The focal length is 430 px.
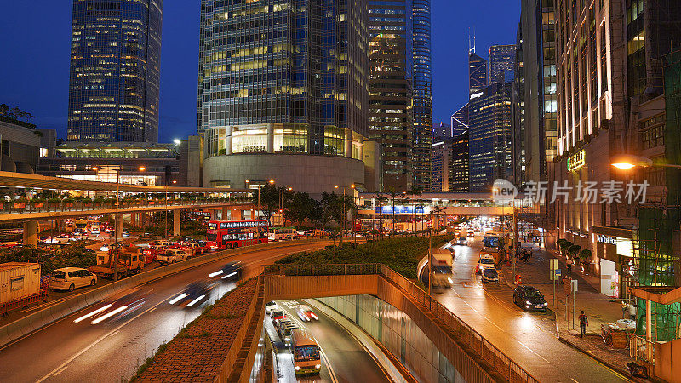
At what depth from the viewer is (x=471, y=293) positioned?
129 ft

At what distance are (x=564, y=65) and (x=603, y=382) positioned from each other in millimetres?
63129

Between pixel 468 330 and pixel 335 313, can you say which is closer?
pixel 468 330

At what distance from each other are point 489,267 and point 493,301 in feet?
32.6

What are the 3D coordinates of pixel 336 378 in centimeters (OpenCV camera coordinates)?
(-29, 1409, 3256)

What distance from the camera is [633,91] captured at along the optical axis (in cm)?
4062

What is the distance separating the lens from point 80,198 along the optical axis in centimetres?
5016

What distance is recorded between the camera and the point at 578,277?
162ft

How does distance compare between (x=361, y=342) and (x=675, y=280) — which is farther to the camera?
(x=361, y=342)

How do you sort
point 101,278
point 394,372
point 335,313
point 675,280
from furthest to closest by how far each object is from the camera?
point 335,313 → point 101,278 → point 394,372 → point 675,280

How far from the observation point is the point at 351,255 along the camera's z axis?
4572 centimetres

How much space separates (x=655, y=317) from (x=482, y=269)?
23.3m

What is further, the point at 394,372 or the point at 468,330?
the point at 394,372

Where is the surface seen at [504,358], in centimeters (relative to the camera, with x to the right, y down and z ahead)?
(662, 676, 1745)

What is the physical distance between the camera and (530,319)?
3006 centimetres

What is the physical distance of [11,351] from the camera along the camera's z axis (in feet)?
66.7

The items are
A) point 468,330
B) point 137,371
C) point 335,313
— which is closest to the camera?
point 137,371

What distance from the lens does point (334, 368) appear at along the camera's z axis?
34938mm

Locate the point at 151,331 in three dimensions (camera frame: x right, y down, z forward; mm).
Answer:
(-10151, 7539, 23250)

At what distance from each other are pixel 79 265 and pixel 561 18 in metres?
78.3

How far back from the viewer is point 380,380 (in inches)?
1277

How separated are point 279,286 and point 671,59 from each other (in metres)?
30.8

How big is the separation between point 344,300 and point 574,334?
87.1 ft
